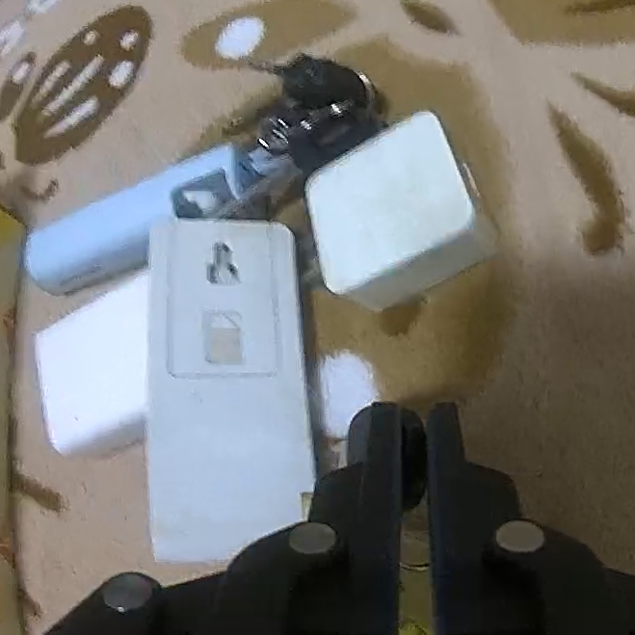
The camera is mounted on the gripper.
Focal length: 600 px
Scanning the photo from the right edge inward, does the light blue power bank show up later than the white cube charger?
yes
If a scanner read this picture from top to bottom, which of the white cube charger or the white block seen at (90, 381) would get scanned first?
the white cube charger
Suppose a robot labels objects in order along a horizontal pass, and the white block seen at (90, 381) gets an earlier label than the white cube charger. Did it start at the left or right?
left
